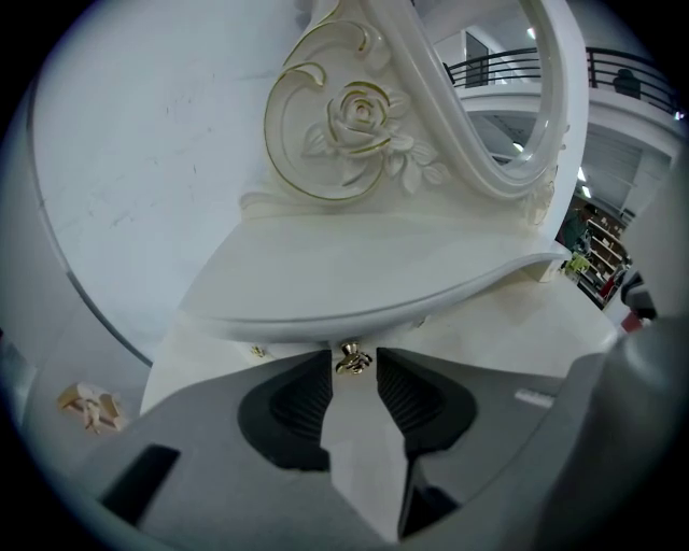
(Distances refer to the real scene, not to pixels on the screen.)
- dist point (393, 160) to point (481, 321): 24.5cm
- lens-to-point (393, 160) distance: 15.7cm
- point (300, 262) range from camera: 11.0cm
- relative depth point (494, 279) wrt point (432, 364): 4.7cm
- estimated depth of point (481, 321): 19.2cm
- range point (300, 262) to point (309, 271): 0.9cm
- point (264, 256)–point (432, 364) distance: 12.5cm
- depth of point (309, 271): 11.2cm
